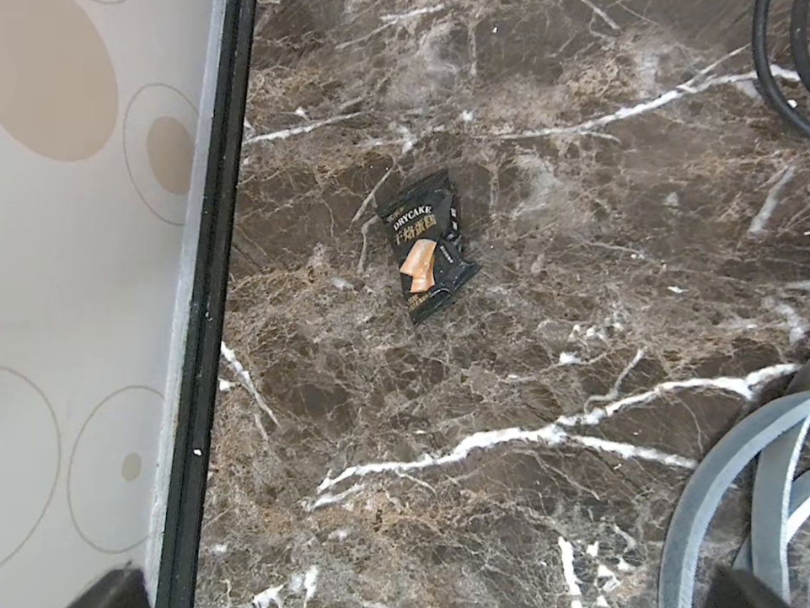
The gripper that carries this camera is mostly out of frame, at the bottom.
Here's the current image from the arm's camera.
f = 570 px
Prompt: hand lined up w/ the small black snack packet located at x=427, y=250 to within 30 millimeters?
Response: no

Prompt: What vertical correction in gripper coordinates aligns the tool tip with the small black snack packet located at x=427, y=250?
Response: 0.05 meters down

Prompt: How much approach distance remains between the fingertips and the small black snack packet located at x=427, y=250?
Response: 0.25 meters

